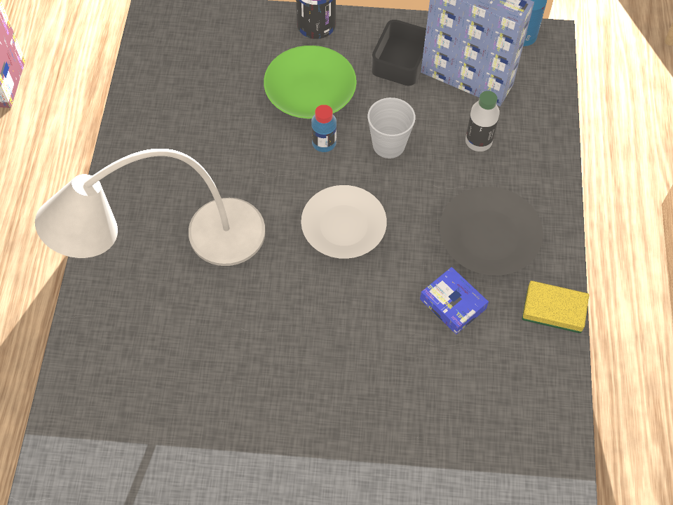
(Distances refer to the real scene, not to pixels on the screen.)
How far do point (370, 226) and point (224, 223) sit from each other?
0.25 m

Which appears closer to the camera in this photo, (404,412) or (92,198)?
(92,198)

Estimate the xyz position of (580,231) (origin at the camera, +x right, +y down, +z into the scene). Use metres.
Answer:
(0.414, -0.036, 1.680)

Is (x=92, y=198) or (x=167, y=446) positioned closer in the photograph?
(x=92, y=198)

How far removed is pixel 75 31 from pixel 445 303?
1.61 m

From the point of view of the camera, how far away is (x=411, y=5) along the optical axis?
2.29 m

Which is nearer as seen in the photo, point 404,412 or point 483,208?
point 404,412

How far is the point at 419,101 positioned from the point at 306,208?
31.7 cm

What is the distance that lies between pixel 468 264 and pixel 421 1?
882 millimetres

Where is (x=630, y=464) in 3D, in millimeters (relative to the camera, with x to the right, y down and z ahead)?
(637, 459, 2139)

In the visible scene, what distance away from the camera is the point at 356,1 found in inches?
90.19

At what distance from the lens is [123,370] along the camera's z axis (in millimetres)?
1550

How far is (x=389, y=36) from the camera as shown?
188.1cm

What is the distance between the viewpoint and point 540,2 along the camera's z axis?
1.78 metres

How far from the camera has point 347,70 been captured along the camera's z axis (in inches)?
71.50

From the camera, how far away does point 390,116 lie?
1742 millimetres

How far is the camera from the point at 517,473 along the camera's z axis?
1474mm
